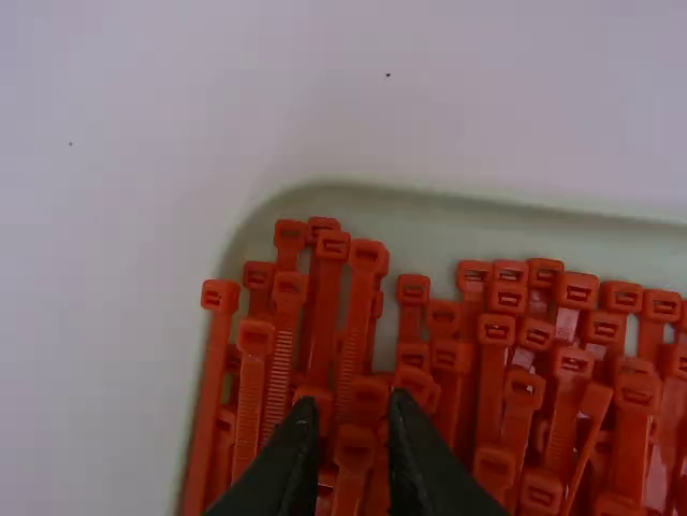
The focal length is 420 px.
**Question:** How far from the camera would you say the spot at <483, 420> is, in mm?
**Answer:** 108 mm.

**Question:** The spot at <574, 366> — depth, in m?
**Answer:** 0.108 m.

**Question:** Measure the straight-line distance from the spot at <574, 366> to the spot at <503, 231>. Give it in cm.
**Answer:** 4.1 cm.

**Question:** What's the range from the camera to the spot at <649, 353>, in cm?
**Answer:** 11.2 cm.

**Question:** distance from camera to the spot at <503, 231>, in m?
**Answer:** 0.121 m.

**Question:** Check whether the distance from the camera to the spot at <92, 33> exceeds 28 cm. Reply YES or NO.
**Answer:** NO.

